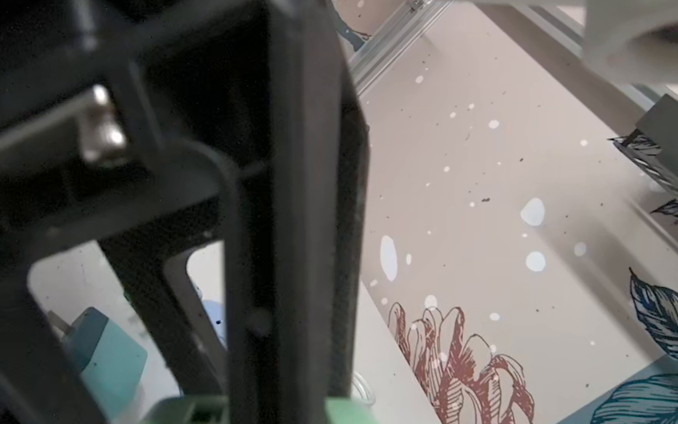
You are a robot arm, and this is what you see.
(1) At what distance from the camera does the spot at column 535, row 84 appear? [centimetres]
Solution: 77.9
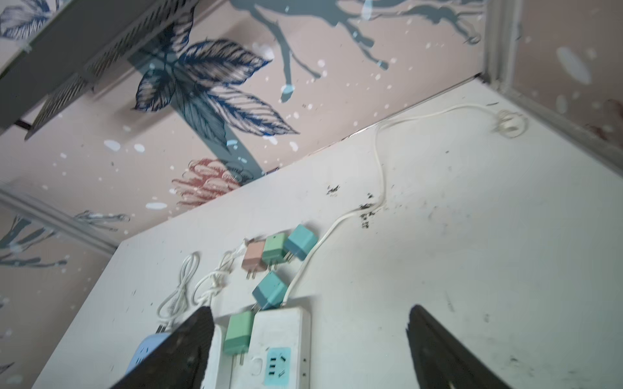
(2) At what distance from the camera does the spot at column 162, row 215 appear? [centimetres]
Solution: 71.0
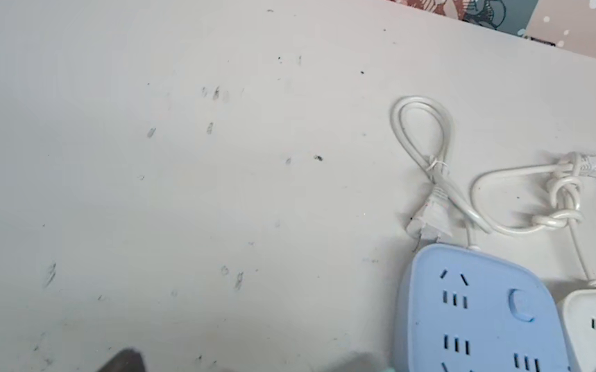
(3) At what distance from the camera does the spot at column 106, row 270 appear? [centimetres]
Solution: 29.2
